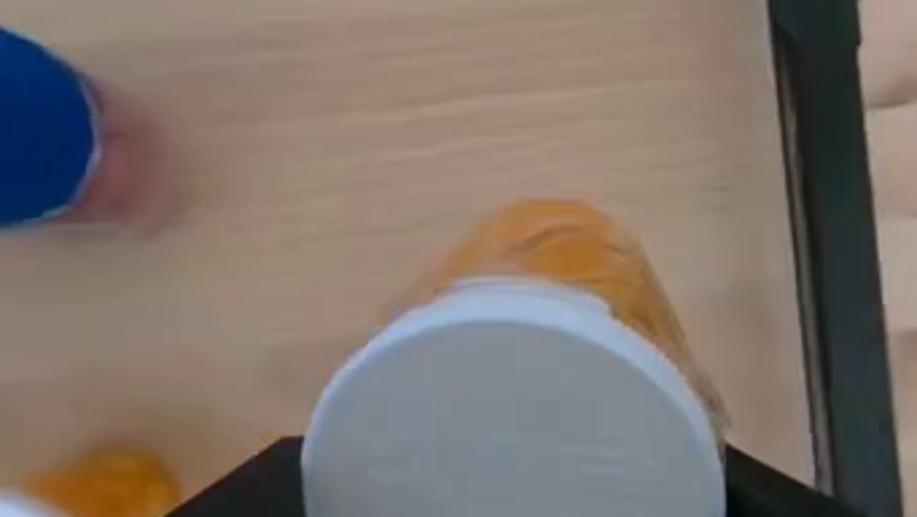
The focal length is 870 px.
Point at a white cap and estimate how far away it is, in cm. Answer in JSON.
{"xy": [517, 461], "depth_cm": 8.5}
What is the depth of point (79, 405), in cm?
23.6
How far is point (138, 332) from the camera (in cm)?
23.4
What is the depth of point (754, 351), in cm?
22.8
